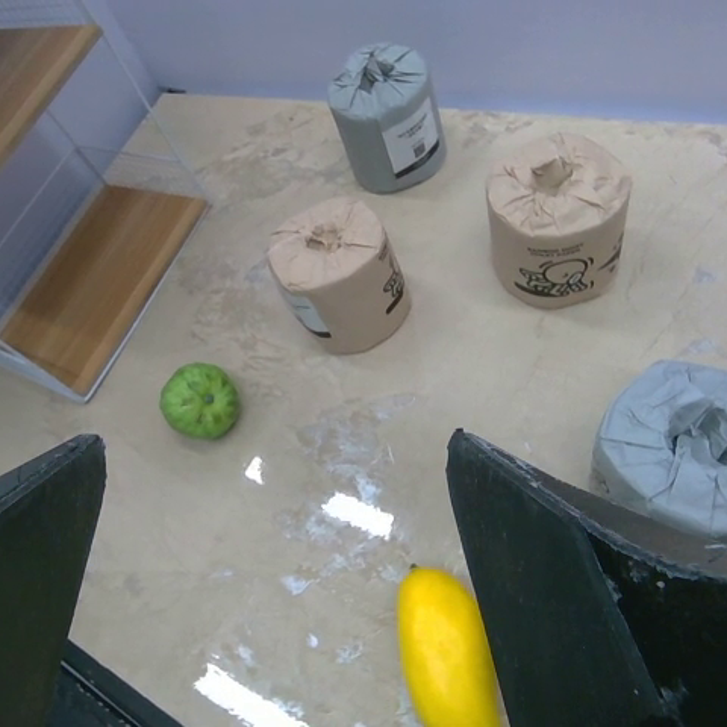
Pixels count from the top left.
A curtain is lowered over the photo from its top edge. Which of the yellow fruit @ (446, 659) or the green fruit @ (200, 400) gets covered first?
the green fruit

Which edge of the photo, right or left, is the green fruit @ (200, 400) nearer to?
left

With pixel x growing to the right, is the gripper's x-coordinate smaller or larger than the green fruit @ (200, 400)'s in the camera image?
larger

